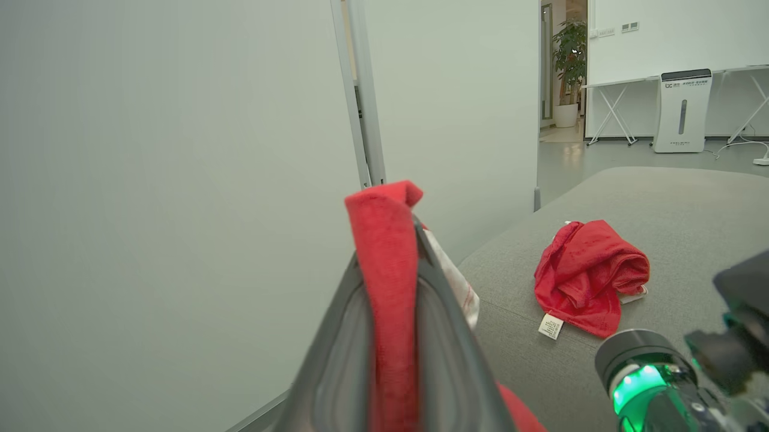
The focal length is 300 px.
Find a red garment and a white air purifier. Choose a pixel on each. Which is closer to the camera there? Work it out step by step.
Red garment: at (593, 266), depth ~ 41.6 cm
White air purifier: at (685, 86), depth ~ 216.4 cm
Comparison: 41.6 < 216.4
Answer: red garment
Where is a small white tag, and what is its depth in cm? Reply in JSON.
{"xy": [551, 324], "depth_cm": 40.3}
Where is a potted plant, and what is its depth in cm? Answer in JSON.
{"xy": [569, 57], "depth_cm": 400.7}
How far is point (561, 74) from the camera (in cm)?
414.6
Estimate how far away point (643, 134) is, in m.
2.823
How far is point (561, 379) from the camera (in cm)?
38.7
